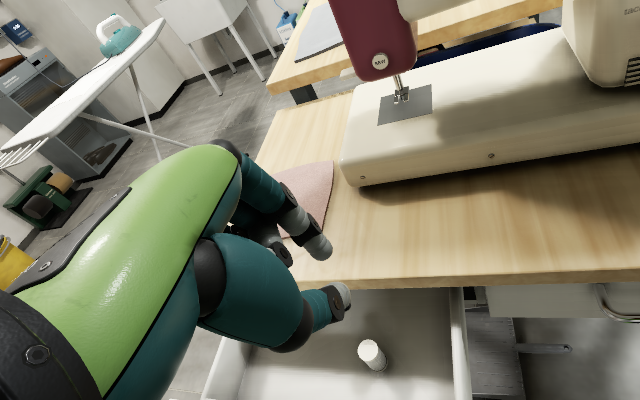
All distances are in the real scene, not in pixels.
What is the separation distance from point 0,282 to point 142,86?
2000 millimetres

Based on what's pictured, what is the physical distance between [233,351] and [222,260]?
1.538 feet

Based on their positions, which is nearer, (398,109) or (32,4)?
(398,109)

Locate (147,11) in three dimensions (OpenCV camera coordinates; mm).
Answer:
(-1698, -1856, 3418)

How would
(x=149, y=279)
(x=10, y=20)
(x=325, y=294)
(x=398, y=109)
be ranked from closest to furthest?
(x=149, y=279)
(x=325, y=294)
(x=398, y=109)
(x=10, y=20)

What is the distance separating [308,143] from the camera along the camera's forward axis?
2.118 feet

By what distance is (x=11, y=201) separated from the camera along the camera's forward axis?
269.7 cm

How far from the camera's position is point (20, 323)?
5.6 cm

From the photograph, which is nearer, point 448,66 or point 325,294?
point 325,294

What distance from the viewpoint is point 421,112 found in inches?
18.30

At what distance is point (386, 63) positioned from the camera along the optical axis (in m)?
0.385

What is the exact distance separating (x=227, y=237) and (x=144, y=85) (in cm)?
387.2

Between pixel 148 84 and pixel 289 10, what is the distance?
1.562m

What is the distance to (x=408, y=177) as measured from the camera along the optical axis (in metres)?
0.462

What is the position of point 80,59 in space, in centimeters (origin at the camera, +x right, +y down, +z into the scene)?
(-221.9, -130.2, 321.7)

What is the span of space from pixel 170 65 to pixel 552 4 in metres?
3.919

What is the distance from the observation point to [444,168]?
43.8 centimetres

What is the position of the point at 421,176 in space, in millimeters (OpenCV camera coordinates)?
(134, -31, 457)

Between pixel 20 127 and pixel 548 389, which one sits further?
pixel 20 127

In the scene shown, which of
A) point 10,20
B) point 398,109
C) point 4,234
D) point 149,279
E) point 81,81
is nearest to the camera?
point 149,279

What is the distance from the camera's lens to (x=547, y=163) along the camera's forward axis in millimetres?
407

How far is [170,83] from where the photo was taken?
3701 millimetres

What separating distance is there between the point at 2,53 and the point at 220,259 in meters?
4.009
